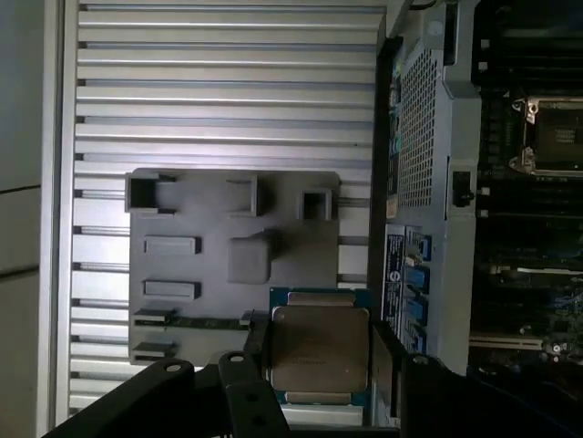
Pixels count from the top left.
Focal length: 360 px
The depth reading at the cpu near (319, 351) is 6.2 inches.
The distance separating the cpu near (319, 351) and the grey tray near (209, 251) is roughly 9.5 inches.
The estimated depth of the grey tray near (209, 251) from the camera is 14.7 inches.
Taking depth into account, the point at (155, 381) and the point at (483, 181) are 13.3 inches apart.
